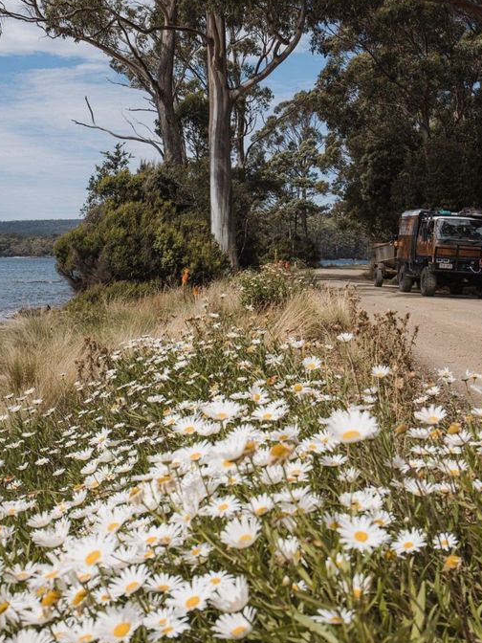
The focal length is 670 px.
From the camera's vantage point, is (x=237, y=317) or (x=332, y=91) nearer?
(x=237, y=317)

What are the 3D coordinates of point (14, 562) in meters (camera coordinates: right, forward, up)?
(-0.82, 2.45, -0.88)

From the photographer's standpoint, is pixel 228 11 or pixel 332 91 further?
pixel 332 91

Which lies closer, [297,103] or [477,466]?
[477,466]

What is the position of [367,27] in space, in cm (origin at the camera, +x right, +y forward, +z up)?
(541, 2890, 1255)

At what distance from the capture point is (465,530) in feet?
7.07

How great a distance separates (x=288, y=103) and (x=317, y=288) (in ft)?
117

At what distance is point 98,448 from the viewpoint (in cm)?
385

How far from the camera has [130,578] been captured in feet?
5.15

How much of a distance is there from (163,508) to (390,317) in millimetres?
2663

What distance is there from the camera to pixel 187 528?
73.6 inches

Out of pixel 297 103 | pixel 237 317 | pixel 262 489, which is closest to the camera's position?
pixel 262 489

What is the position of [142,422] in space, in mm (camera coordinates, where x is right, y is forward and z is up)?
(-754, 5173, -777)

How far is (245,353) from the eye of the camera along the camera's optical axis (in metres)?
6.13

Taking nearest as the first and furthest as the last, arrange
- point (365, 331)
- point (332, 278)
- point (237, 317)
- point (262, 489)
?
point (262, 489) → point (365, 331) → point (237, 317) → point (332, 278)

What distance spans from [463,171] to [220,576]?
89.9ft

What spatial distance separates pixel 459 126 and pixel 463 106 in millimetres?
1394

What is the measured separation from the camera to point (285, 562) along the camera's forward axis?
4.81 feet

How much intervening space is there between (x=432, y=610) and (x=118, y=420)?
13.9 ft

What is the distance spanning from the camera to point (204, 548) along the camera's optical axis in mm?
1668

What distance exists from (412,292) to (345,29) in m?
15.8

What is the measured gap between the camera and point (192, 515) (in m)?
1.74

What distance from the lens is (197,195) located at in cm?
2172
